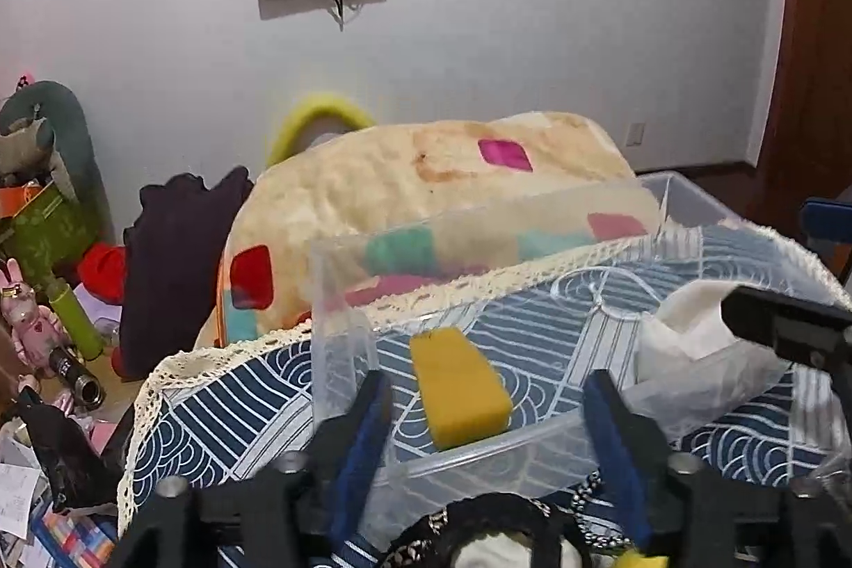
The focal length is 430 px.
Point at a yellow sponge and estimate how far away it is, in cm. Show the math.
Position in the image: (459, 385)
Edge pixels: (421, 401), (494, 367)
Size in pixels = √((494 - 421)² + (401 - 367)²) = 81 px
True size ≈ 4.0 cm
Distance = focal length × true size / size in pixels = 430 × 4.0 / 81 = 21.2 cm
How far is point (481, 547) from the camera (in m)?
0.13
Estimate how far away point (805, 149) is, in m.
1.64
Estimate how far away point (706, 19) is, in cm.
150.2
